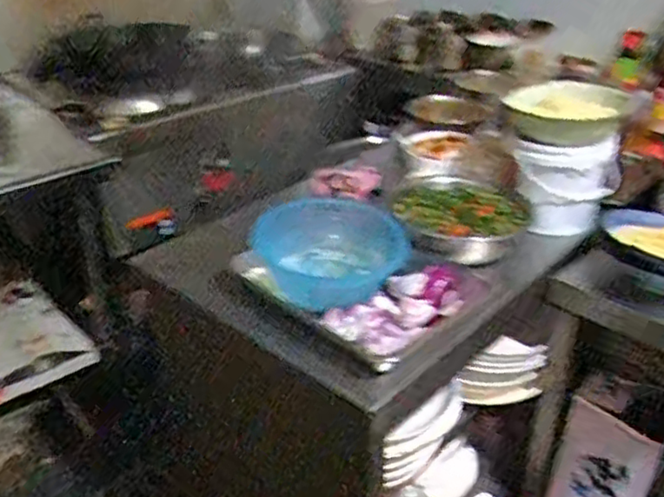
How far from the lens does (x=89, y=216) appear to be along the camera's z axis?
6.695 feet

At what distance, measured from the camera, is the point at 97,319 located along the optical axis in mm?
2140

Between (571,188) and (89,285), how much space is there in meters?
1.515

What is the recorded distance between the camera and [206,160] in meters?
1.973

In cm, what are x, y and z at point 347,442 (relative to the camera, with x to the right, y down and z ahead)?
(3.4, 43.4, 151.3)

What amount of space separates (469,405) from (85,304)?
1349 mm

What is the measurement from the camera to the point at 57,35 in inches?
95.80

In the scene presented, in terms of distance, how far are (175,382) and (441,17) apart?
56.23 inches

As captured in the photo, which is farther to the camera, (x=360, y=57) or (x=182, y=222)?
(x=360, y=57)

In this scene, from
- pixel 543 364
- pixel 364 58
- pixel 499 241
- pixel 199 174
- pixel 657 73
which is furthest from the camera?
pixel 364 58

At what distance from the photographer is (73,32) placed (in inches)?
96.28

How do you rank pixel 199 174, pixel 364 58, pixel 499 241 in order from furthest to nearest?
pixel 364 58
pixel 199 174
pixel 499 241

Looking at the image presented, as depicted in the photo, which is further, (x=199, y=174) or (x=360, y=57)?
(x=360, y=57)

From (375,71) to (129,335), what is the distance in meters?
1.159

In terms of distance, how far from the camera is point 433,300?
1.087m

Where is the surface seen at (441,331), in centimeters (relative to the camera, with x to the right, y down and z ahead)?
(16.7, 12.6, 102.7)

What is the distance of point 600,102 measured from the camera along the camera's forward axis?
1.358 metres

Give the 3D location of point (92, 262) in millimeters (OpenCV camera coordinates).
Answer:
(-747, 45, 2116)

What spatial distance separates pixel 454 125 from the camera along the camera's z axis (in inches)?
60.99

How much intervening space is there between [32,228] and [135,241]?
0.308m

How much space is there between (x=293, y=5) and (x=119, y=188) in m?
1.029

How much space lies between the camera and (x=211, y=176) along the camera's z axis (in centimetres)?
199.6

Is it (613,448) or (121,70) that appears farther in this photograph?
(121,70)
